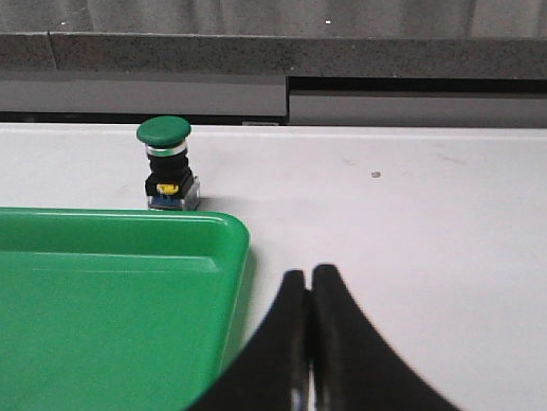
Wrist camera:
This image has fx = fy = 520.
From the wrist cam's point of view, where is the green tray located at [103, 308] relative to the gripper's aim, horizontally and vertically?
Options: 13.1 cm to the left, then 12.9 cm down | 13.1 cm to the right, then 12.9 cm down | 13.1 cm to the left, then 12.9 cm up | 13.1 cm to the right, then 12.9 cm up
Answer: 13.1 cm to the left, then 12.9 cm down
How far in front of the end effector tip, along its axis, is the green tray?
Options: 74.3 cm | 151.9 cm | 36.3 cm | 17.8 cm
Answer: 17.8 cm
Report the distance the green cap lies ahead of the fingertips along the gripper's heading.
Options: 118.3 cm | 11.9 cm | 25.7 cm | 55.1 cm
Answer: 25.7 cm
